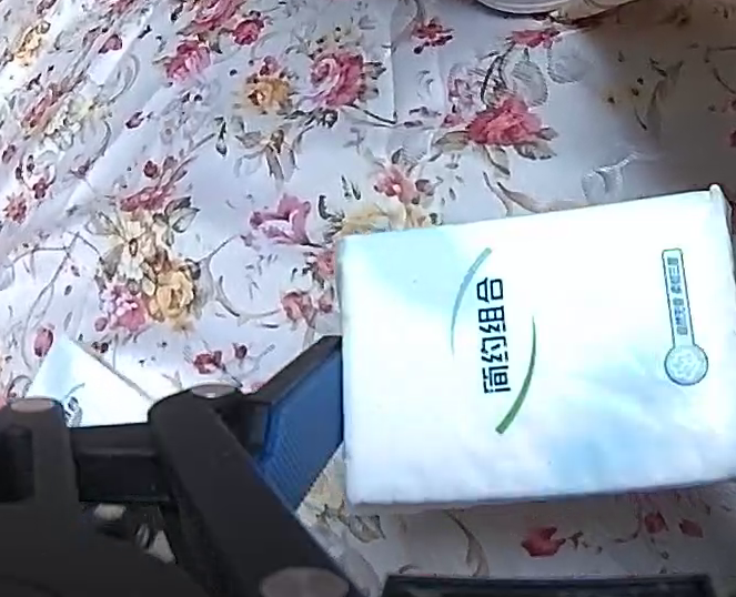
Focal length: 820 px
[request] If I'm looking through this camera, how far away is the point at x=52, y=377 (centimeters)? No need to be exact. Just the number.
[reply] 31
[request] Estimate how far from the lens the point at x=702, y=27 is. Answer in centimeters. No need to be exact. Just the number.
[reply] 20
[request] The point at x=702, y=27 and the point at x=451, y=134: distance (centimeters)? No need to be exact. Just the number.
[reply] 8
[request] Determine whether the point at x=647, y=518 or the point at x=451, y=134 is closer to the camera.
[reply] point at x=647, y=518
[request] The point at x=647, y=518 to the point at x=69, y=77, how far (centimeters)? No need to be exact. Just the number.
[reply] 34
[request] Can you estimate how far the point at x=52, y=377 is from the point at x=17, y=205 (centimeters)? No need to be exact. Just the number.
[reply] 10
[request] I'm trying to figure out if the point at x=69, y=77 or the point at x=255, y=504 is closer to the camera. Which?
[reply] point at x=255, y=504
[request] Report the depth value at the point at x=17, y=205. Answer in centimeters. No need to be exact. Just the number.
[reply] 37
